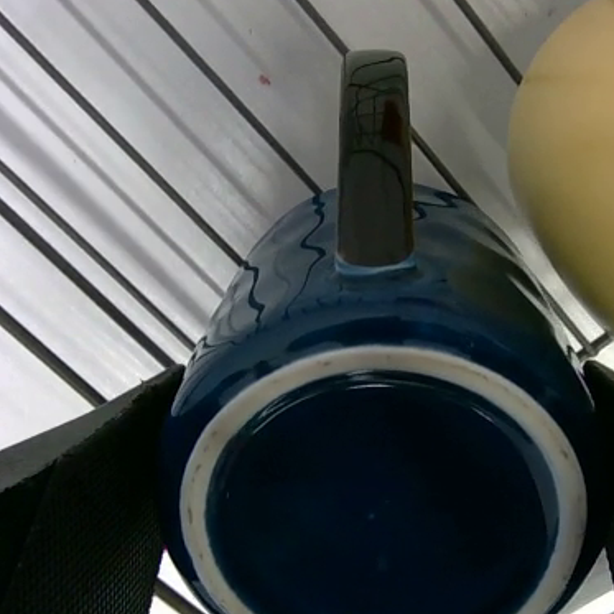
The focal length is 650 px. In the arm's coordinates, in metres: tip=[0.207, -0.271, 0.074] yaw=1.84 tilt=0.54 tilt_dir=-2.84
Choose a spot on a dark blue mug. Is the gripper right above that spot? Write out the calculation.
Dark blue mug: pixel (384, 499)
Where the gripper would land: (380, 377)
Error right in the picture ≈ 0.002 m
Error up in the picture ≈ 0.000 m
Picture right, in the arm's axes = (cos(yaw), sin(yaw)) = (cos(1.84), sin(1.84)) = (-0.266, 0.964)
Picture up, in the arm's axes = (-sin(yaw), cos(yaw)) = (-0.964, -0.266)
Move = error right × picture right + error up × picture up = 0.002 × (-0.266, 0.964) + 0.000 × (-0.964, -0.266) = (-0.001, 0.002) m
New position = tip + move = (0.207, -0.271) + (-0.001, 0.002) = (0.206, -0.269) m
Distance to move = √((-0.001)² + 0.002²) = 0.002 m
Lined up (within 0.02 m)? 0.002 < 0.02, so yes
